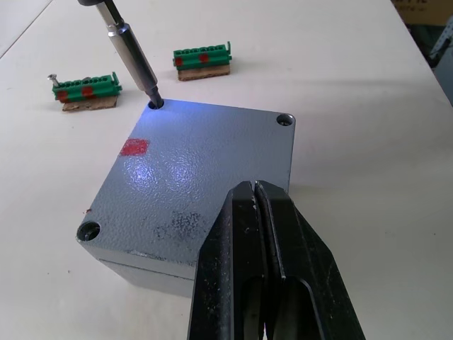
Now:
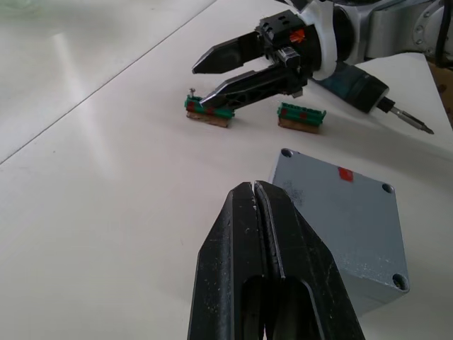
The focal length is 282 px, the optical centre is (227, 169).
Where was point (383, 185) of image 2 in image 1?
[279, 118]
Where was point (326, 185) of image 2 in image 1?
[199, 145]
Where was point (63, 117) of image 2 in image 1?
out of view
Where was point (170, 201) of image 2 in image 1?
[51, 223]
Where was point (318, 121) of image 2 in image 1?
[225, 58]
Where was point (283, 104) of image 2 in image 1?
[176, 53]
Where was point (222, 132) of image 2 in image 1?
[110, 112]
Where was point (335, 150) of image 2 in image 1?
[253, 86]
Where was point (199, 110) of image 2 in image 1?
[75, 97]
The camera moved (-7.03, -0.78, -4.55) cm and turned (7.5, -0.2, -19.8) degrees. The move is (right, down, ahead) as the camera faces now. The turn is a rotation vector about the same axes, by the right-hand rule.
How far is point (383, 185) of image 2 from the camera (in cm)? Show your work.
Same point in image 1: (279, 118)
Lens distortion: small
With the camera's turn undone = (279, 118) rotated by (-7.5, 0.2, 19.8) degrees = (287, 175)
Shift in x = 287 - 383 = -96 px
Pixels from centre = 287 - 227 = 60 px
Depth = (focal length × move right - pixels from centre × move ahead) / shift = (282 × (-7.03) - 60 × (-4.55)) / (-96) = (-1982.46 - (-273)) / (-96) = -1709.46 / (-96) = 17.8 cm
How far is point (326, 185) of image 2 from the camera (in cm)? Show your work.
Same point in image 1: (199, 145)
Lens distortion: small
With the camera's turn undone = (199, 145) rotated by (-7.5, 0.2, 19.8) degrees = (204, 173)
Shift in x = 204 - 326 = -122 px
Pixels from centre = 204 - 227 = -23 px
Depth = (focal length × move right - pixels from centre × move ahead) / shift = (282 × (-7.03) - (-23) × (-4.55)) / (-122) = (-1982.46 - 104.65) / (-122) = -2087.11 / (-122) = 17.1 cm
